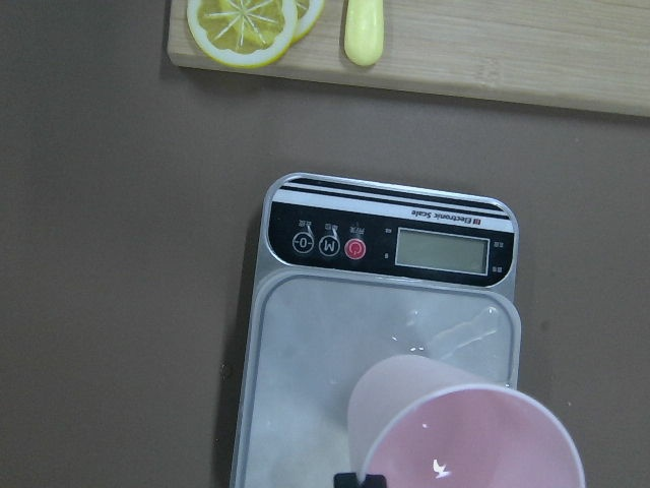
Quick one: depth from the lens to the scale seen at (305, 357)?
239 mm.

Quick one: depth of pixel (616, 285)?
303 mm.

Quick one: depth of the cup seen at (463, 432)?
222 mm.

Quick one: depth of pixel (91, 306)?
263 mm.

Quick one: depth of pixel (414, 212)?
267 mm.

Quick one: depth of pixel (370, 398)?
207 mm.

